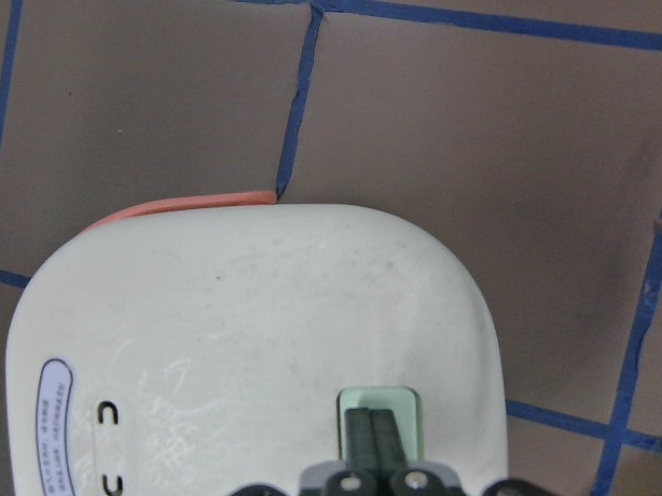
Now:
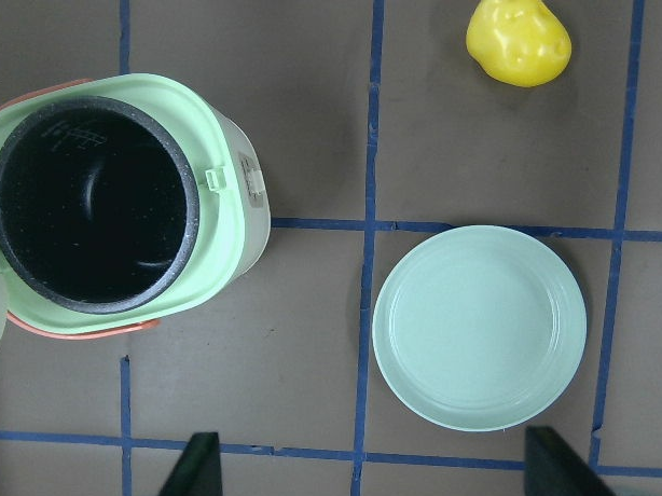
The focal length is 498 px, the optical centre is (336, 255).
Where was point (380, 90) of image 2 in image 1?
out of view
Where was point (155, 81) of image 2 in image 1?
[403, 241]
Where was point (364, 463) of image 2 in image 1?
out of view
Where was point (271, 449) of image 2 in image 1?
out of view
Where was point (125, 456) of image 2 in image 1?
out of view
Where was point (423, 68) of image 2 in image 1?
out of view
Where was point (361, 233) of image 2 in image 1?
[599, 442]
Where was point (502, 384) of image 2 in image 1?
out of view
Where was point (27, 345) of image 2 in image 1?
hidden
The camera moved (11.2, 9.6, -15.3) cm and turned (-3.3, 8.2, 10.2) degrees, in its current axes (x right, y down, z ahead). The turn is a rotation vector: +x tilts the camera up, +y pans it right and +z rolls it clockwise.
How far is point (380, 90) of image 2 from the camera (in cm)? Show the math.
In image 1: out of view, so can't triangulate
Estimated depth ≈ 47.9 cm
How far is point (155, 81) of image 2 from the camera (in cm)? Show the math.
In image 1: (403, 241)
Lens distortion: small
Corrected for the turn = (403, 241) rotated by (3.3, -8.2, -10.2) degrees = (326, 207)
Parallax in x = 326 − 155 = 171 px
Pixels from centre = 326 − 336 = -10 px
Depth = (focal length × move right − pixels from centre × move ahead) / parallax = (498 × 11.2 − (-10) × (-15.3)) / 171 = (5577.6 − 153) / 171 = 5424.6 / 171 = 31.7 cm
